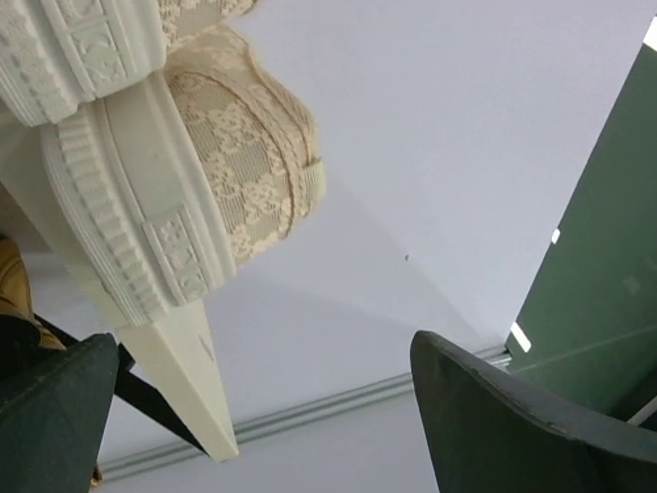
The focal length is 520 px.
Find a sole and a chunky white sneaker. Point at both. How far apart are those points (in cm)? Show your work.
Sole: pixel (129, 184), depth ≈ 15.0 cm
Chunky white sneaker: pixel (185, 172), depth ≈ 15.5 cm
Gap across the image ≈ 1.6 cm
Depth gap = 15.5 − 15.0 = 0.5 cm
Distance = √(gap across the image² + depth gap²) = √(1.6² + 0.5²) = 1.7 cm
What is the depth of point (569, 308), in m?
1.333
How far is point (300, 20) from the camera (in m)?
0.426
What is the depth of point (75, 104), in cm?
13.3
